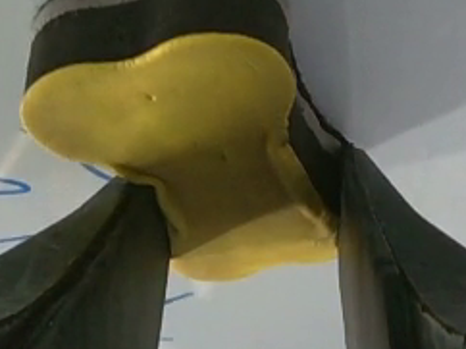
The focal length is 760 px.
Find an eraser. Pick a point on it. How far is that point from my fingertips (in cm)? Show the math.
Where the fingertips would meet: pixel (254, 159), depth ≈ 14.9 cm
Eraser: pixel (166, 124), depth ≈ 11.0 cm
Forward = object depth − fingertip depth = 11.0 − 14.9 = -3.9 cm
Right of the fingertips ≈ -1.1 cm
Down from the fingertips ≈ -1.0 cm
Distance = √(forward² + right² + down²) = √((-3.9)² + (-1.1)² + (-1.0)²) = 4.2 cm
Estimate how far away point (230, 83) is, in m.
0.106
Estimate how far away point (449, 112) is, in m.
0.151
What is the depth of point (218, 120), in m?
0.111
